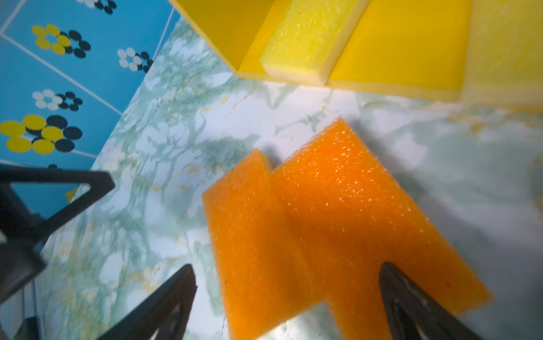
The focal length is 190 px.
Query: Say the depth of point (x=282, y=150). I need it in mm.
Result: 179
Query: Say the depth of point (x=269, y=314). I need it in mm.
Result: 117
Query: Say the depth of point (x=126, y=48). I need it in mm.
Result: 453
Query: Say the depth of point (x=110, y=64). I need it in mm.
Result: 441
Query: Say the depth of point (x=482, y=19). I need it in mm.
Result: 109
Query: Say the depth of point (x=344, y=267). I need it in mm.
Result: 108
